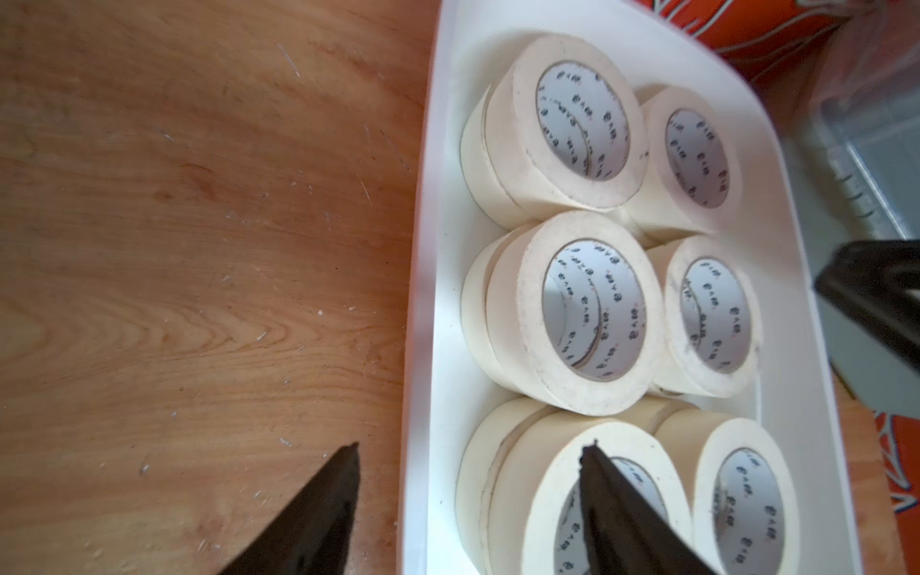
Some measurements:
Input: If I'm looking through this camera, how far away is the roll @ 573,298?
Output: Close to 24.1 cm.
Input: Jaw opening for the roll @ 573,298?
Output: It measures about 11.4 cm.
